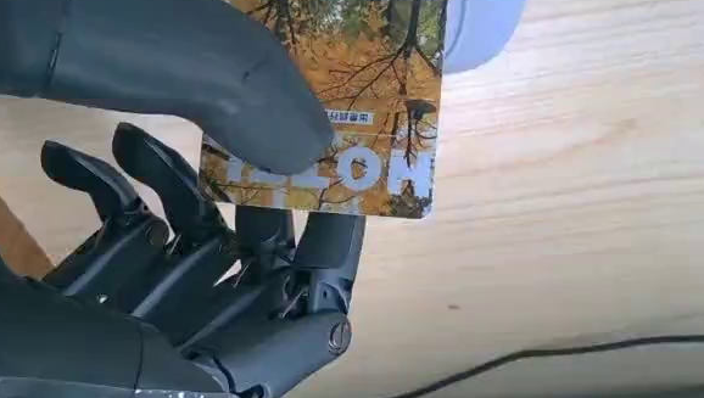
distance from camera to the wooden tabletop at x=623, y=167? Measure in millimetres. about 244 mm
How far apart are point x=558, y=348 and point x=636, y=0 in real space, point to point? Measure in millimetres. about 222 mm
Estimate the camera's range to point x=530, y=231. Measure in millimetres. about 267 mm
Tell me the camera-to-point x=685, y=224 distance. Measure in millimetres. about 273 mm
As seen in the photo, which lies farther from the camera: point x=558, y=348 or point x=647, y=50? point x=558, y=348
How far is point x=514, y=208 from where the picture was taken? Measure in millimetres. about 256 mm
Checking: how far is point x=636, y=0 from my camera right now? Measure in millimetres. about 194 mm
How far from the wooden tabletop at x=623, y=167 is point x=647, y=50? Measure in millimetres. about 57 mm
